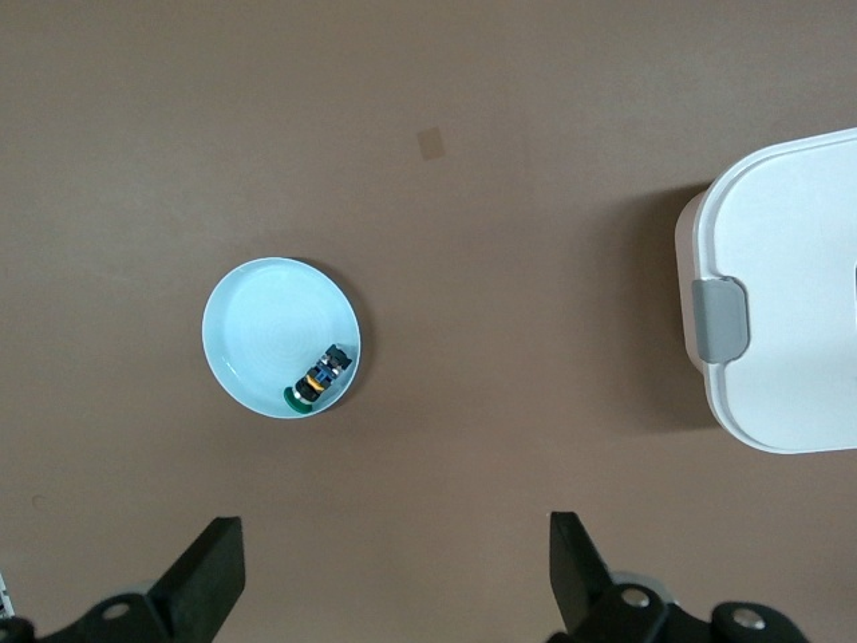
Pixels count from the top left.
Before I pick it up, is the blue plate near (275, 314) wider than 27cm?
nope
